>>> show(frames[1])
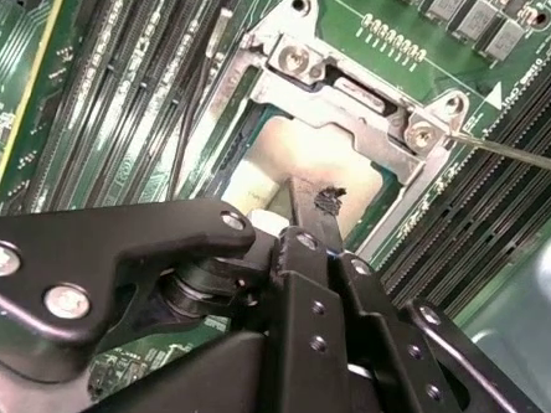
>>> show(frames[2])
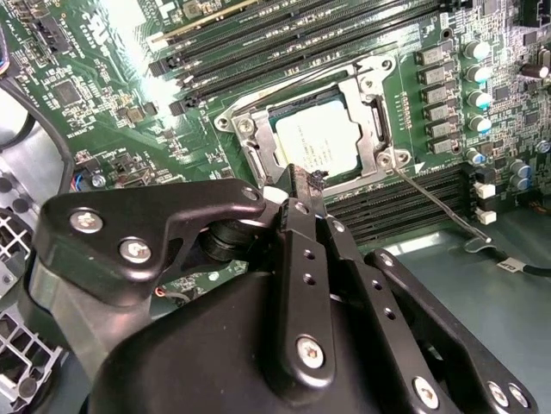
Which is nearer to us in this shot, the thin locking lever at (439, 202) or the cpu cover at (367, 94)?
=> The closer one is the cpu cover.
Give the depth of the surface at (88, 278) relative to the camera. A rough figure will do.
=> Maybe 3 inches.
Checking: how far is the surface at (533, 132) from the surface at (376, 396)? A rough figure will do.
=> Straight line: 8 inches.
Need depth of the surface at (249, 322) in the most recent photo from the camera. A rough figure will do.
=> It's 3 inches away.
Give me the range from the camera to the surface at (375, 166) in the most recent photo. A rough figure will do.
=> The surface at (375, 166) in the most recent photo sits about 8 inches away.
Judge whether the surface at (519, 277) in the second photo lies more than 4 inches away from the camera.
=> yes
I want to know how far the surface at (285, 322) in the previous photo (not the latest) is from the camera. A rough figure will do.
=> Estimated at 3 inches.
